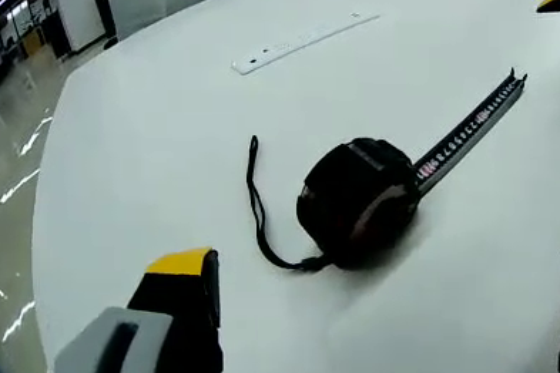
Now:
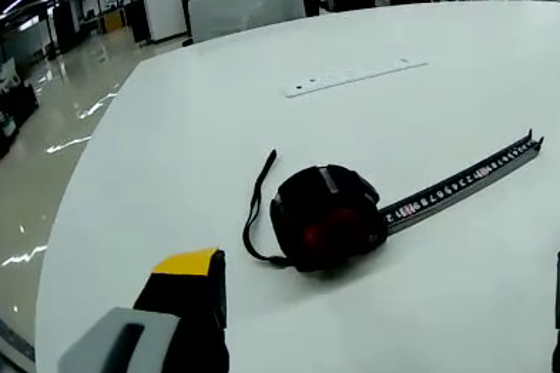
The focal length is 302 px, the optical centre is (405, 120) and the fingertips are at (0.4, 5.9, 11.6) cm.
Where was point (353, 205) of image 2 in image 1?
[400, 180]
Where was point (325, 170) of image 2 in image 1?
[354, 146]
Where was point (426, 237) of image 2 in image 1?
[453, 194]
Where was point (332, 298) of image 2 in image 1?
[390, 286]
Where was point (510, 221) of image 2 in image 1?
[525, 160]
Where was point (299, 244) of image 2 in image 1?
[347, 238]
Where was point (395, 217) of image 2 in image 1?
[418, 179]
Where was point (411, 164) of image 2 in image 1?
[407, 120]
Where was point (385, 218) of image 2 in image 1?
[415, 183]
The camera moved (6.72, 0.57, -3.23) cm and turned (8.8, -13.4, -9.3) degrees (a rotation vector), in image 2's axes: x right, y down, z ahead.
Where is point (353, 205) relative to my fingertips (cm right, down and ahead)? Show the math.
Same point in image 1: (400, 180)
Lens distortion: small
Without the rotation = (400, 180) rotated by (-8.8, 13.4, 9.3) degrees = (459, 236)
Shift in x = 459 - 353 = 106 px
Pixels from centre = 459 - 405 = 54 px
Depth = (focal length * move right - pixels from centre * move ahead) / shift = (302 * 6.72 - 54 * (-3.23)) / 106 = (2029.44 - (-174.42)) / 106 = 2203.86 / 106 = 20.8 cm
Right of the camera ~ -3.7 cm
Down from the camera ~ 6.1 cm
From the fingertips = (right, down, depth) - fingertips = (-3.7, 6.1, 20.8) - (0.4, 5.9, 11.6) = (-4.1, 0.2, 9.2) cm
Between the fingers? no
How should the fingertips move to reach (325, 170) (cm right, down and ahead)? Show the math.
Same point in image 1: (354, 146)
Lens distortion: small
Without the rotation = (354, 146) rotated by (-8.8, 13.4, 9.3) degrees = (417, 190)
Shift in x = 417 - 325 = 92 px
Pixels from centre = 417 - 405 = 12 px
Depth = (focal length * move right - pixels from centre * move ahead) / shift = (302 * 6.72 - 12 * (-3.23)) / 92 = (2029.44 - (-38.76)) / 92 = 2068.2 / 92 = 22.5 cm
Right of the camera ~ -6.1 cm
Down from the camera ~ 3.8 cm
From the fingertips = (right, down, depth) - fingertips = (-6.1, 3.8, 22.5) - (0.4, 5.9, 11.6) = (-6.5, -2.1, 10.9) cm
Between the fingers? no
